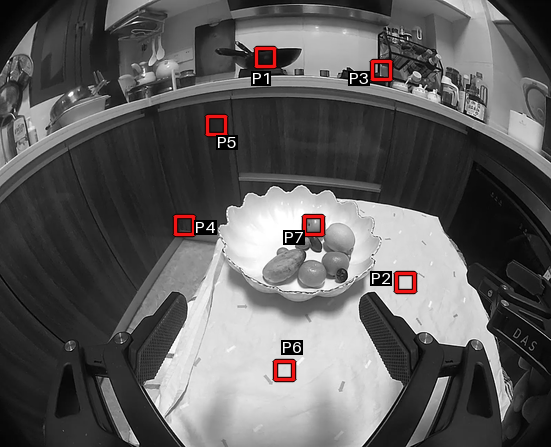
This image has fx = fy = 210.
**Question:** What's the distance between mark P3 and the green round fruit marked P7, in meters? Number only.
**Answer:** 1.152

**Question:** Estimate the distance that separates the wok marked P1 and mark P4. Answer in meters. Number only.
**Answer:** 0.935

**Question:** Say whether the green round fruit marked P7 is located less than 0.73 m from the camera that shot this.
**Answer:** yes

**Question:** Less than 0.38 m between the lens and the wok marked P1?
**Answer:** no

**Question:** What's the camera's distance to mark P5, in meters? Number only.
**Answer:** 0.718

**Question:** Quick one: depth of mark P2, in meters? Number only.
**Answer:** 0.337

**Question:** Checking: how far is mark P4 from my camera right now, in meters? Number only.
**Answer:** 1.088

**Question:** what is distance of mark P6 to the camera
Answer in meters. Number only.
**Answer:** 0.235

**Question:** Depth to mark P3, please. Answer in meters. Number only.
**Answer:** 0.823

